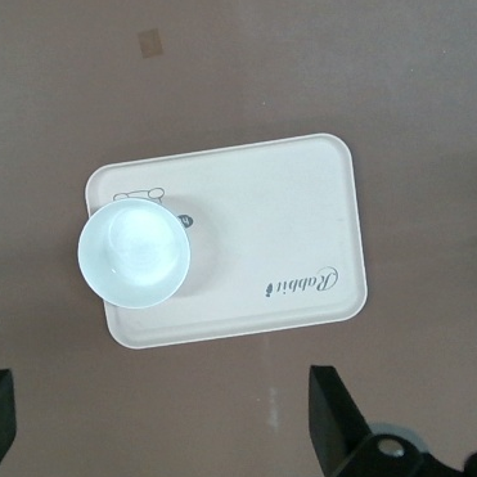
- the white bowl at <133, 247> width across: 11.8 centimetres
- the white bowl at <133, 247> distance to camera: 56.6 centimetres
